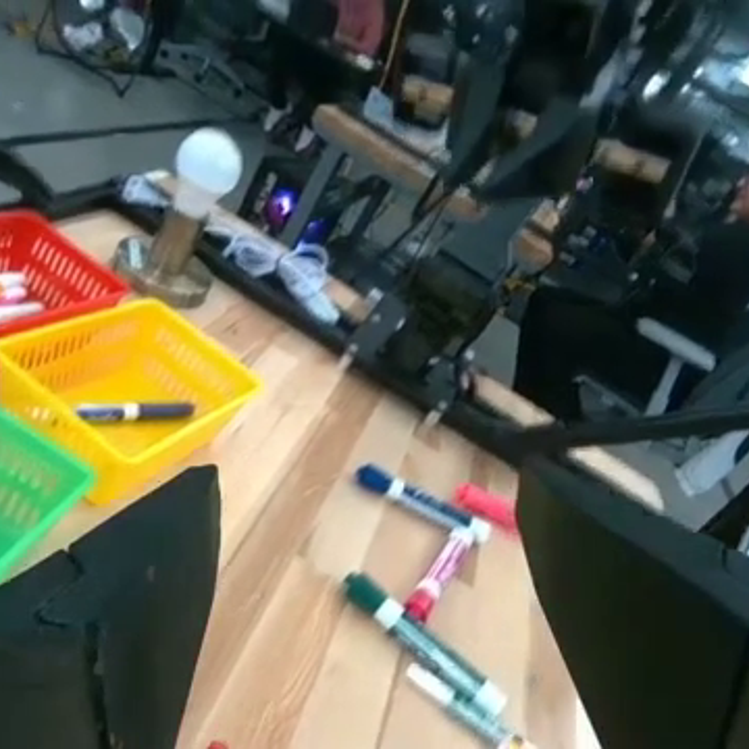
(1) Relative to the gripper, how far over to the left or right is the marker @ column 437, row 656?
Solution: 6.6 centimetres right.
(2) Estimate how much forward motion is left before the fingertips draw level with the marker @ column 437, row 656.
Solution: Roughly 23.8 centimetres.
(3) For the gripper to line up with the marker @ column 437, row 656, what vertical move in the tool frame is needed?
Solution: 24.8 centimetres down.
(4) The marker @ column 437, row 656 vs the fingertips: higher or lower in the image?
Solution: Lower.
